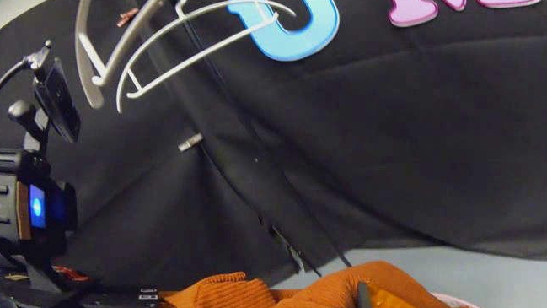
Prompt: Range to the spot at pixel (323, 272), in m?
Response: Approx. 1.266 m.

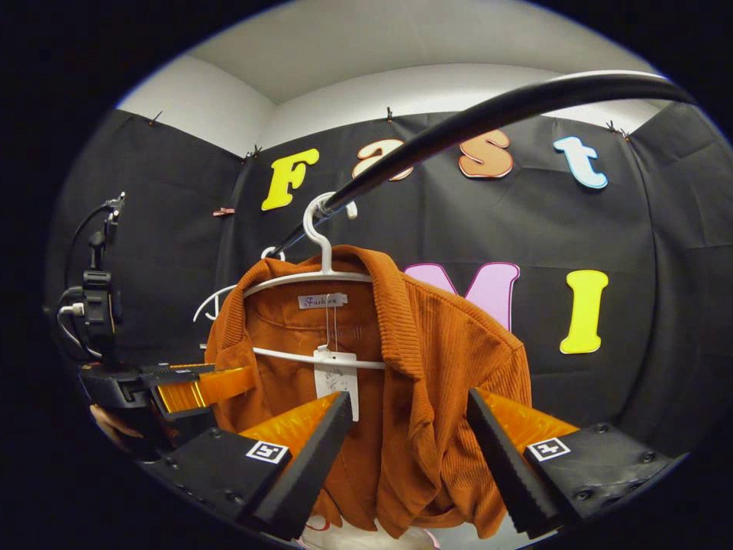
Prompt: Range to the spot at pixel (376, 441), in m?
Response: Approx. 0.204 m.

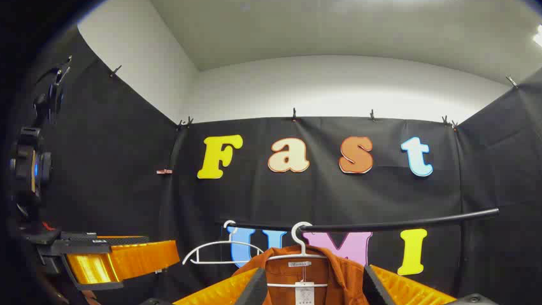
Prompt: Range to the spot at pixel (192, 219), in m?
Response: Approx. 1.077 m.

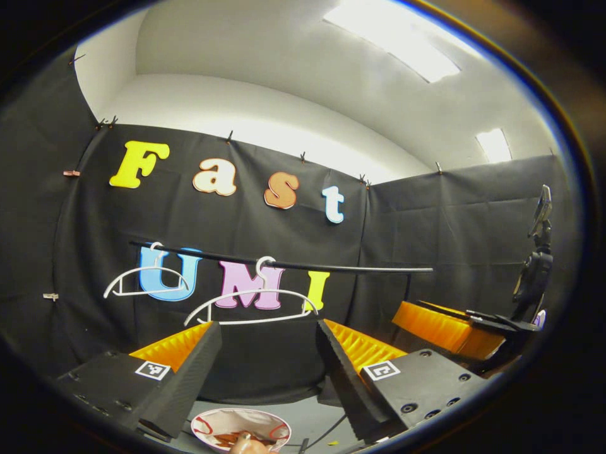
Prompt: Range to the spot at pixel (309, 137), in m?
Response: Approx. 1.686 m.

